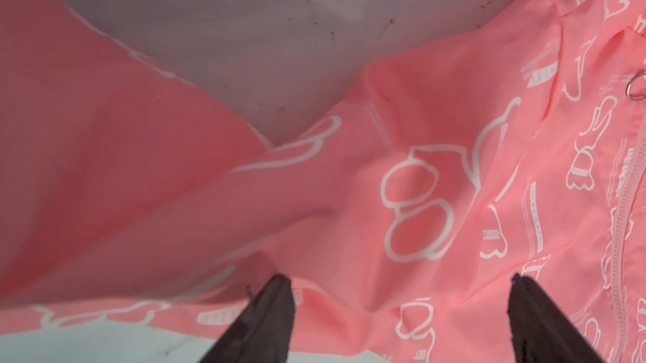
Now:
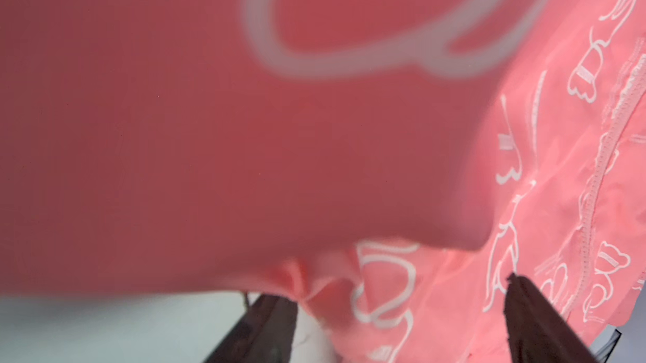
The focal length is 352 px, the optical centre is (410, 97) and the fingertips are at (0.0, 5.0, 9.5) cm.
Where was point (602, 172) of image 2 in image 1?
[621, 238]
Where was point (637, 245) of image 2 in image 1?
out of view
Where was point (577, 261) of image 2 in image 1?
[610, 317]
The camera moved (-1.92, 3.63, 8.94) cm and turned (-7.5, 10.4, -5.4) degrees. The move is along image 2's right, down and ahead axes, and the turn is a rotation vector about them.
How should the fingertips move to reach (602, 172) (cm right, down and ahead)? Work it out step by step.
Same point in image 1: (621, 238)
Lens distortion: small
Without the rotation = (621, 238) rotated by (7.5, -10.4, 5.4) degrees = (525, 192)
Disparity in x = 525 − 602 = -77 px
Pixels from centre = 525 − 410 = 115 px
Depth = (focal length × move right − pixels from centre × move ahead) ÷ disparity = (352 × (-1.92) − 115 × 8.94) ÷ (-77) = (-675.84 − 1028.1) ÷ (-77) = -1703.94 ÷ (-77) = 22.1 cm
Right of the camera ≈ 12.0 cm
Down from the camera ≈ 4.4 cm
Offset = (right, down, depth) − fingertips = (12.0, 4.4, 22.1) − (0.0, 5.0, 9.5) = (12.0, -0.6, 12.6) cm
Between the fingers? no
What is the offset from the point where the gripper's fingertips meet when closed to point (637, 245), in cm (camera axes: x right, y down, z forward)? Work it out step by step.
Same point in image 1: out of view, so can't triangulate
Depth ≈ 28.2 cm
Right of the camera ≈ 18.3 cm
Down from the camera ≈ 11.2 cm
Offset = (right, down, depth) − fingertips = (18.3, 11.2, 28.2) − (0.0, 5.0, 9.5) = (18.3, 6.2, 18.7) cm
Between the fingers? no
